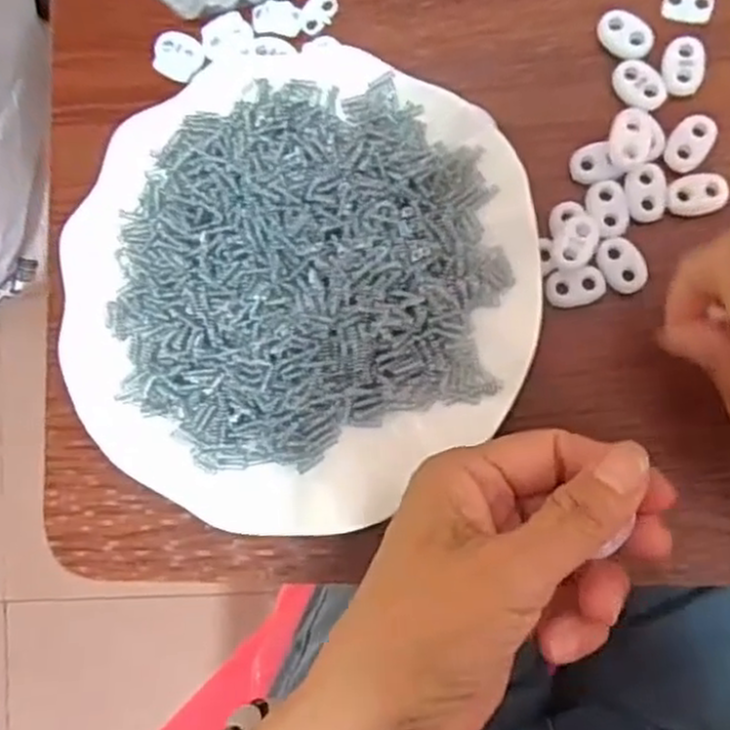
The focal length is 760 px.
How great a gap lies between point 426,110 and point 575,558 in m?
0.175

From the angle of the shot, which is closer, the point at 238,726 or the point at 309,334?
the point at 238,726

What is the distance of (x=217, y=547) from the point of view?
12.45 inches

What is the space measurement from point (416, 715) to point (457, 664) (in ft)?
0.063

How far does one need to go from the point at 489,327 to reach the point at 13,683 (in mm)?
828

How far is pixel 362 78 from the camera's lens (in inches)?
11.77

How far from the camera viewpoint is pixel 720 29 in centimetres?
29.9

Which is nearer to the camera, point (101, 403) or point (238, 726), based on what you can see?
point (238, 726)

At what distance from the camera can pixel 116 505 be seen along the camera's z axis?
326mm

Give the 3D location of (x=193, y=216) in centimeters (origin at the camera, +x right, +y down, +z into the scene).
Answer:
(-6.9, -6.0, 30.5)

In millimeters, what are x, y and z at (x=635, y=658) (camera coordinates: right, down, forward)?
(152, 164, 424)

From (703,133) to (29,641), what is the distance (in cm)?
88.9

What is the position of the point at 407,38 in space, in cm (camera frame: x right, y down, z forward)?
(1.8, -14.1, 32.6)

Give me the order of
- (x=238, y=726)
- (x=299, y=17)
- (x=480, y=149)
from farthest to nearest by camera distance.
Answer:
1. (x=299, y=17)
2. (x=480, y=149)
3. (x=238, y=726)

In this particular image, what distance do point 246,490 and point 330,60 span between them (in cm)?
17.5

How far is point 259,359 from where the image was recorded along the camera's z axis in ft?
0.982

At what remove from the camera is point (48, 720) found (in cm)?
88.6

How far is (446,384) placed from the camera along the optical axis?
287 mm

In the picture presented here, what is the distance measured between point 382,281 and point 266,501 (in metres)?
0.096

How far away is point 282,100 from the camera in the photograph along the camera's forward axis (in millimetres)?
302

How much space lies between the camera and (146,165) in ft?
1.022

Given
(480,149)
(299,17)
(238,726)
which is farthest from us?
(299,17)

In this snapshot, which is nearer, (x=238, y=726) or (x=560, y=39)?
(x=238, y=726)
